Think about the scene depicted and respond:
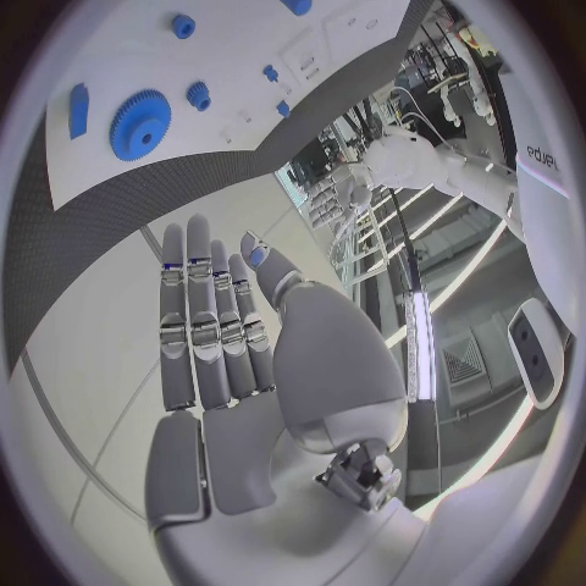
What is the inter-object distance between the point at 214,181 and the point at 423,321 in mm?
811

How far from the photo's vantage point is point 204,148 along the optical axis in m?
0.200

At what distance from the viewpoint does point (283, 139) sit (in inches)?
15.96

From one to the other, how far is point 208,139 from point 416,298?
80.3 cm

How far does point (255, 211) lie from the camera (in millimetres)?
1235

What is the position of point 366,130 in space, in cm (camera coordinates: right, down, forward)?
(38.8, -63.6, 59.7)

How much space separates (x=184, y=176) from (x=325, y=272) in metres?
1.264

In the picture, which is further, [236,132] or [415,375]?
[415,375]

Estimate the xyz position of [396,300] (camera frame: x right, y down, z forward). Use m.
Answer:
(1.890, 0.108, 2.496)

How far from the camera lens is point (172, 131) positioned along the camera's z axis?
12.5 centimetres

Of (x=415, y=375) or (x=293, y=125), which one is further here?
(x=415, y=375)

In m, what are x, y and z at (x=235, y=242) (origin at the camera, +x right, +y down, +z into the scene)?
(-0.382, -0.299, 1.156)

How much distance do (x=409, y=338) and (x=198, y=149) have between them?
2.538 ft

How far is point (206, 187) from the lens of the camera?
1.104ft

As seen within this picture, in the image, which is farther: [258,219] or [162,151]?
[258,219]

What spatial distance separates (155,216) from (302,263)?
3.727 feet

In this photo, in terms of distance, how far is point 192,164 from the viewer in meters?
0.219

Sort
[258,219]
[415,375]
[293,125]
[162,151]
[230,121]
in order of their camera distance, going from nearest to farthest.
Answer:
[162,151] < [230,121] < [293,125] < [415,375] < [258,219]

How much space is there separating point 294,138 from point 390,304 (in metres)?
2.844

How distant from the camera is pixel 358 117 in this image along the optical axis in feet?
1.981

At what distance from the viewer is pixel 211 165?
0.270 meters

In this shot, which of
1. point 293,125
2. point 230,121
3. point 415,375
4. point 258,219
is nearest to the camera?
point 230,121

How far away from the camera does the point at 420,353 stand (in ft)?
1.620
